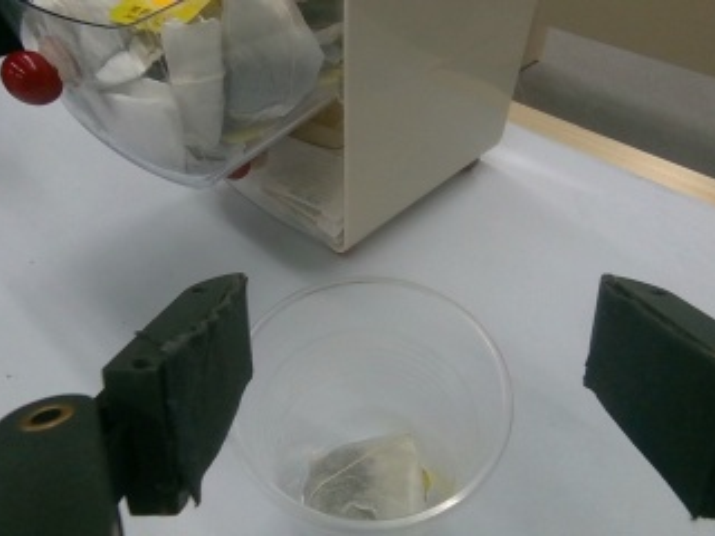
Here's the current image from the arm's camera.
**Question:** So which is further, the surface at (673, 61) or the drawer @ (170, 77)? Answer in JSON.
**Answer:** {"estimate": "surface at (673, 61)"}

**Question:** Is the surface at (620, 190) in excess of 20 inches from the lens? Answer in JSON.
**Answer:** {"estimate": false}

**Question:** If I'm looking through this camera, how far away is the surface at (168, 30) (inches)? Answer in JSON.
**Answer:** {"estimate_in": 5.6}

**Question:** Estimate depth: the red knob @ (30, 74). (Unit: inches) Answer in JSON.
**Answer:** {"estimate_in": 6.5}

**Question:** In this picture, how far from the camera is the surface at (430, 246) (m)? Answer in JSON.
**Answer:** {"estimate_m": 0.291}

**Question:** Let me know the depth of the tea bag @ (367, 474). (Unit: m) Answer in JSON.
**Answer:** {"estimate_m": 0.172}

